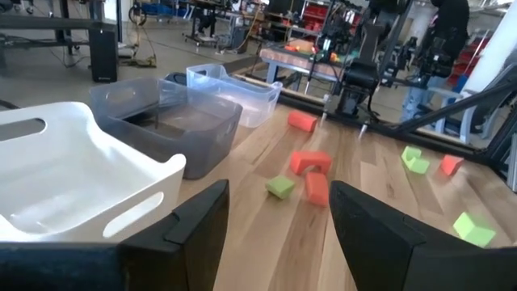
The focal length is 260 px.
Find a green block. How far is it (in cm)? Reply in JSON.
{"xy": [474, 231], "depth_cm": 35.8}
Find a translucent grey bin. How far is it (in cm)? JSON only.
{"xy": [167, 118], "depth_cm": 51.4}
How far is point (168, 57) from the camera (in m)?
3.710
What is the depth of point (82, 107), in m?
0.320
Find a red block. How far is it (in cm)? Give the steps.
Pixel: (305, 158)
Edges: (290, 163), (330, 163)
Span in the image = 330 − 290 = 40 px
True span ≈ 6.8 cm
Depth = focal length × true span ÷ span in the image = 260 × 6.8 ÷ 40 = 44.2 cm
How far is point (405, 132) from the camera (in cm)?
68.4
